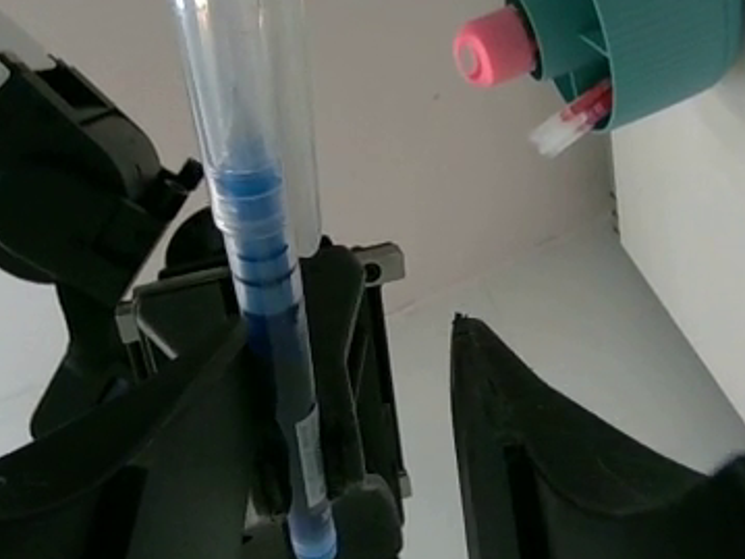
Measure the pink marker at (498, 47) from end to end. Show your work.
Actual size ~ 4.7 cm
Opposite edges: (458, 63), (529, 35)
Apparent size = sqrt((529 - 458)**2 + (63 - 35)**2) = 76 px
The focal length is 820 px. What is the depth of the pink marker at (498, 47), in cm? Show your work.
Distance from the camera = focal length * actual size / apparent size = 820 * 4.7 / 76 = 50.7 cm
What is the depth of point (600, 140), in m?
0.927
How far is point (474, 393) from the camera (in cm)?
11.7
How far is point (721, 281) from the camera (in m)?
0.670
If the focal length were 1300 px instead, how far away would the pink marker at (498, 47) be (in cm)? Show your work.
Distance from the camera = focal length * actual size / apparent size = 1300 * 4.7 / 76 = 80.4 cm
